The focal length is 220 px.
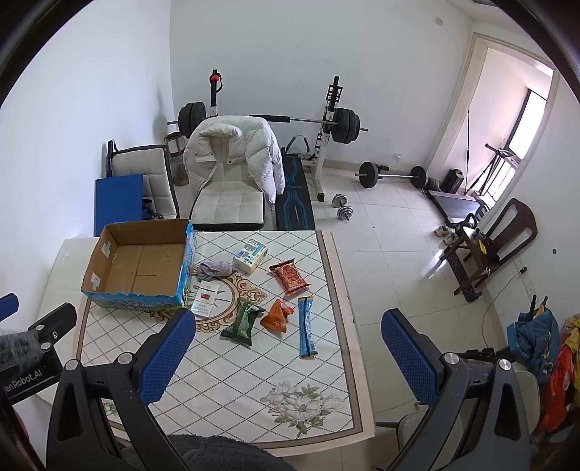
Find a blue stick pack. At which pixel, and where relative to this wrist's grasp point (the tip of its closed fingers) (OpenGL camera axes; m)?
(306, 328), offset (0.046, -0.173, -0.409)

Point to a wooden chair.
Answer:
(508, 236)

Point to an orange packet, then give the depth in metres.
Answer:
[277, 316], 0.530 metres

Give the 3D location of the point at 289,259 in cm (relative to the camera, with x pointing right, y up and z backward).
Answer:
(0.4, -4.2, -69.6)

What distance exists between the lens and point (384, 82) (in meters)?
1.570

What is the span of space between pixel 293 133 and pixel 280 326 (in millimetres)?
1963

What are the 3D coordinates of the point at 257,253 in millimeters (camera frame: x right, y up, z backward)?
(-89, -23, -644)

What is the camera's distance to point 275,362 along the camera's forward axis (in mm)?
499

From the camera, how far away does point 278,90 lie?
1.663 metres

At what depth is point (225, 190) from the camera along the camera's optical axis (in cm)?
132.3

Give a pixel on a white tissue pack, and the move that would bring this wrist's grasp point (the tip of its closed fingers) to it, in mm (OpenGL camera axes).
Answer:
[250,256], offset (-109, 5, -507)

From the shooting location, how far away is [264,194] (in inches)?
54.02

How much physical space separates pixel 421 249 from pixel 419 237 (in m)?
0.152

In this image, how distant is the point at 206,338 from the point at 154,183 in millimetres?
914

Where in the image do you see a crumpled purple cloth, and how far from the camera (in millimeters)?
(216,269), 607 millimeters

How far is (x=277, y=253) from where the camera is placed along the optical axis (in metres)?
0.705

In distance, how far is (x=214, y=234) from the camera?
2.378 ft

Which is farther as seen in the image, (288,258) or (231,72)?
(231,72)

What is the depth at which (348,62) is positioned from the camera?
1.437 metres

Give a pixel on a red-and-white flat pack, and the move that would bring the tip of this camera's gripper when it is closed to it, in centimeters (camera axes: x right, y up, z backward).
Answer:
(206, 296), offset (-22.7, -10.3, -44.6)

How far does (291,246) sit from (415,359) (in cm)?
65.7

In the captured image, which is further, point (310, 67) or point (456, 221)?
point (456, 221)

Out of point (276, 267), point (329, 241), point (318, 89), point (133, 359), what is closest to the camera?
point (133, 359)
